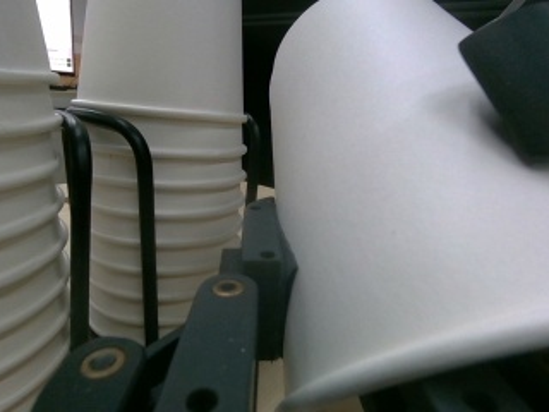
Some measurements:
nearer of point (x=9, y=306) and point (x=57, y=272) = point (x=9, y=306)
point (x=493, y=79) z-depth (mm) = 66
farther one between point (x=78, y=289) and point (x=11, y=277) = point (x=78, y=289)
point (x=397, y=258) depth (mm) = 65
real distance point (x=11, y=277) to point (x=397, y=258) (mm) = 109
depth reading for point (x=481, y=122) (mm) = 71
